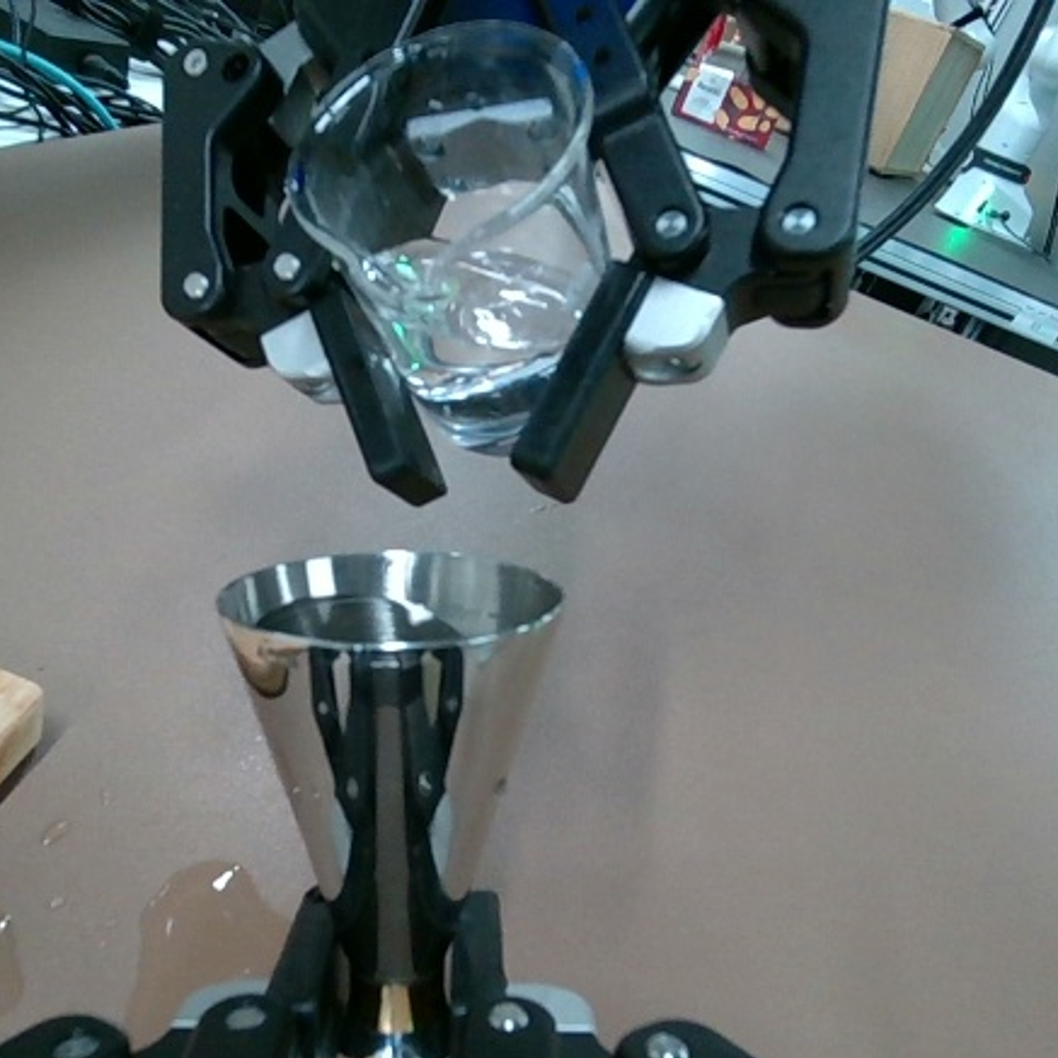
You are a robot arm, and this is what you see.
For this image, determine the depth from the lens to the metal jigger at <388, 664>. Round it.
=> Around 0.11 m.
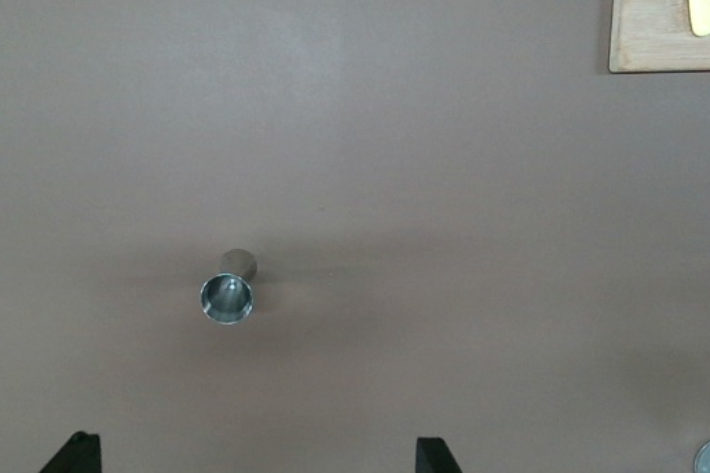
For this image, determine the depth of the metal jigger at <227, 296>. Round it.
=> Around 0.50 m.
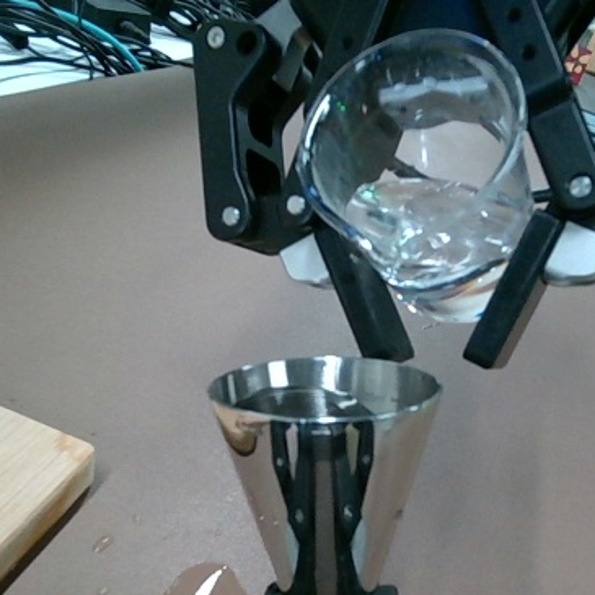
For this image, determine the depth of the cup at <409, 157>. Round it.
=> Around 0.16 m.
